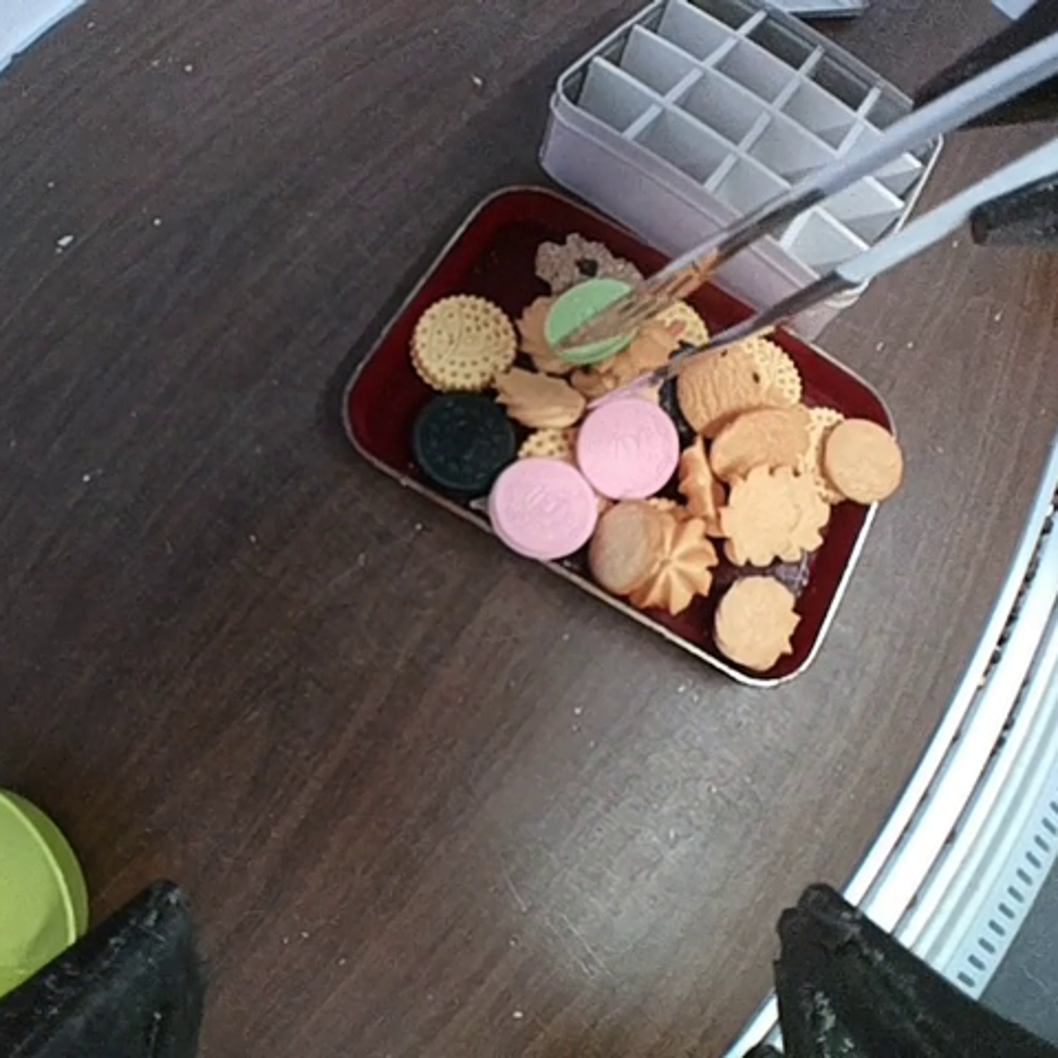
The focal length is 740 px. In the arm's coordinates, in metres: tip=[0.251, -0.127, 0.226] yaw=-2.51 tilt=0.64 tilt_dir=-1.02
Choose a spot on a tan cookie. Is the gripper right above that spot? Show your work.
Tan cookie: pixel (754, 627)
Where the gripper would land: (459, 783)
Offset right in the image ~ 0.129 m
Offset up in the image ~ 0.065 m
Image right, in the arm's axes = (cos(yaw), sin(yaw)) = (cos(-2.51), sin(-2.51)) = (-0.807, -0.590)
Image up, in the arm's axes = (-sin(yaw), cos(yaw)) = (0.590, -0.807)
Move = offset right * image right + offset up * image up = 0.129 * (-0.807, -0.590) + 0.065 * (0.590, -0.807) = (-0.066, -0.129) m
Goal = tip + move = (0.251, -0.127) + (-0.066, -0.129) = (0.185, -0.256) m
Distance to move = sqrt((-0.066)**2 + (-0.129)**2) = 0.145 m
Lined up (within 0.02 m)? 0.145 >= 0.02, so no
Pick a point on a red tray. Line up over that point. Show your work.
Red tray: pixel (490, 254)
Where the gripper would land: (459, 783)
Offset right in the image ~ 0.013 m
Offset up in the image ~ 0.250 m
Image right, in the arm's axes = (cos(yaw), sin(yaw)) = (cos(-2.51), sin(-2.51)) = (-0.807, -0.590)
Image up, in the arm's axes = (-sin(yaw), cos(yaw)) = (0.590, -0.807)
Move = offset right * image right + offset up * image up = 0.013 * (-0.807, -0.590) + 0.250 * (0.590, -0.807) = (0.137, -0.209) m
Goal = tip + move = (0.251, -0.127) + (0.137, -0.209) = (0.388, -0.336) m
Distance to move = sqrt(0.137**2 + (-0.209)**2) = 0.250 m
Lined up before the move (within 0.02 m)? 0.250 >= 0.02, so no
